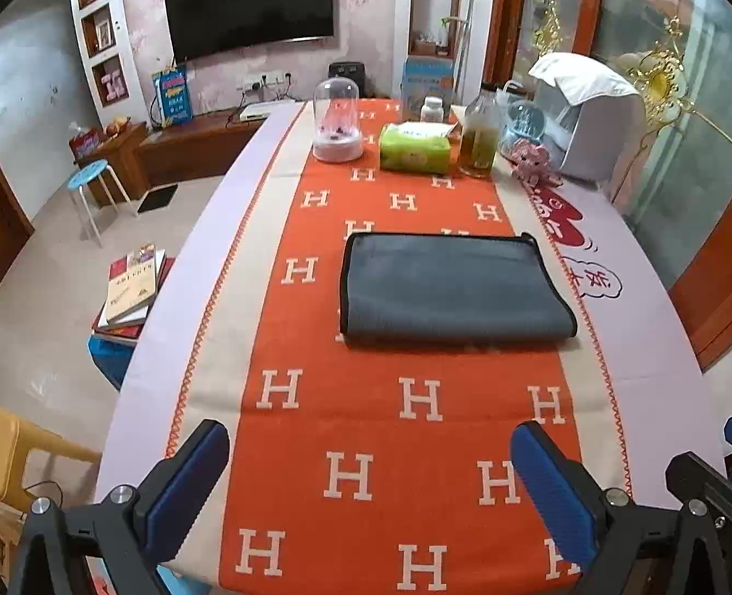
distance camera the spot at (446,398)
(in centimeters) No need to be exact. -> 34cm
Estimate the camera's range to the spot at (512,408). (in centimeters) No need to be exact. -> 33cm
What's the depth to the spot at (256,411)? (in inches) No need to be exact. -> 13in
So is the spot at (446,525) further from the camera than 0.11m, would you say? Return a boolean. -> True
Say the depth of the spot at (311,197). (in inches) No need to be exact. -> 23in
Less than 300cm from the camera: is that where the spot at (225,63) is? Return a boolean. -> True
